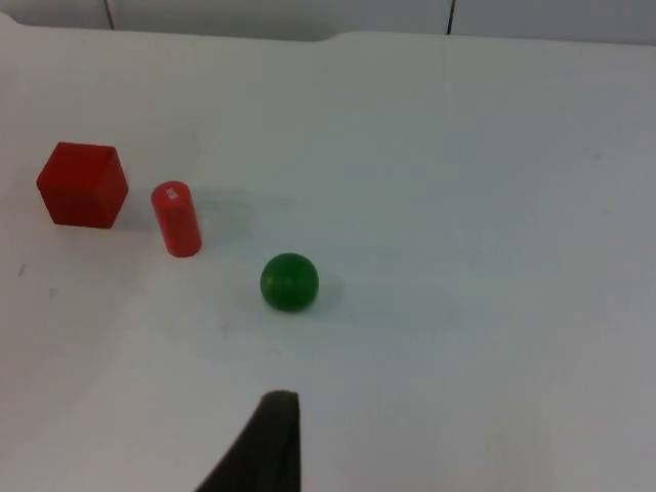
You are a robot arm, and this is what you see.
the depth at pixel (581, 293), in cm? 48.7 cm
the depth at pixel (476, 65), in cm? 69.2 cm
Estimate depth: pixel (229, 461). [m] 0.086 m
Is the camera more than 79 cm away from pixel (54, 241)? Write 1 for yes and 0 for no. 0
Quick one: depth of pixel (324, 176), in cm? 57.2 cm
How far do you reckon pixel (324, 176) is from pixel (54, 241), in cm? 23.6 cm
